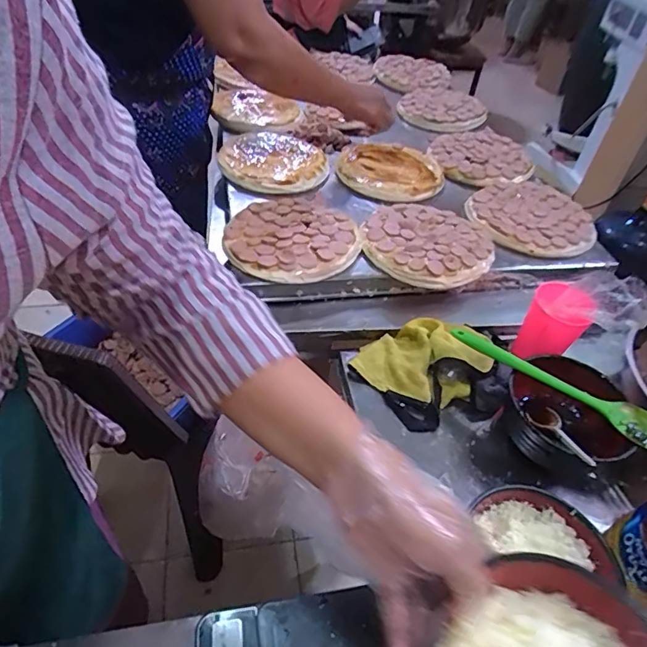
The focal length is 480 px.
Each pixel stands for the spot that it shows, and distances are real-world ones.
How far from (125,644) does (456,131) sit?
1.001 m

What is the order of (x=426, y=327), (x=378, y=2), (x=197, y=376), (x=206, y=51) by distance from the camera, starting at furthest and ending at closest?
(x=378, y=2), (x=206, y=51), (x=426, y=327), (x=197, y=376)

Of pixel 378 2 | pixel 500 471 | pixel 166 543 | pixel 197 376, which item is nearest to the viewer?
pixel 197 376

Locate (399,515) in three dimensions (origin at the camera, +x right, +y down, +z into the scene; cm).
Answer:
(4.3, 11.0, 27.5)

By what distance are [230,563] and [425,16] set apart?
7.168 ft

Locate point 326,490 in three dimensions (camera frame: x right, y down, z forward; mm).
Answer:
(2, 107, 308)

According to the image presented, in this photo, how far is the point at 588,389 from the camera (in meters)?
0.551

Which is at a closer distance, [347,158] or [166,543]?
[347,158]

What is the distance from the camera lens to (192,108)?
0.864 m

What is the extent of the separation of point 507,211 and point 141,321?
25.37 inches

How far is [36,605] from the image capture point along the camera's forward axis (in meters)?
0.473

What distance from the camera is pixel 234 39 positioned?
0.682 meters

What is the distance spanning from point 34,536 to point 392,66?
1.198m

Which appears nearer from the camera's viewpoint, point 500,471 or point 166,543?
point 500,471

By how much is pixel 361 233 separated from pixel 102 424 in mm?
431

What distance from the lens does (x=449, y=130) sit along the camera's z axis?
101.7cm

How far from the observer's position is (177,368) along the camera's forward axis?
0.350 metres

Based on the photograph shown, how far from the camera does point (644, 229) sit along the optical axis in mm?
1479

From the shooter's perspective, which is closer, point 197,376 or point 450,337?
point 197,376

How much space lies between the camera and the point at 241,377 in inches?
12.90

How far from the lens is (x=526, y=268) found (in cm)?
72.7

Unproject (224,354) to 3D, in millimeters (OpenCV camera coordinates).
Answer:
(-68, 21, 332)

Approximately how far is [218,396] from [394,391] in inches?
12.42
